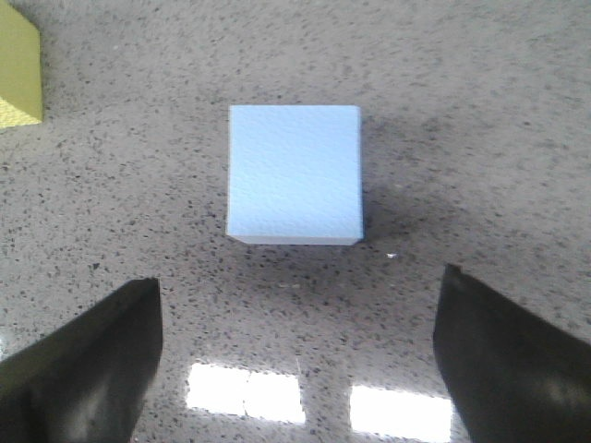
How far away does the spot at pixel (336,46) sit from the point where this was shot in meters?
0.28 m
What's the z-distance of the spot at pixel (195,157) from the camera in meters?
0.27 m
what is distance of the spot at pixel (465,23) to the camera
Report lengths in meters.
0.27 m
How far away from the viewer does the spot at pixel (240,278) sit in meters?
0.26 m
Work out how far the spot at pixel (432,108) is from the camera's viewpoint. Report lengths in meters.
0.27 m
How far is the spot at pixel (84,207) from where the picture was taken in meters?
0.27 m
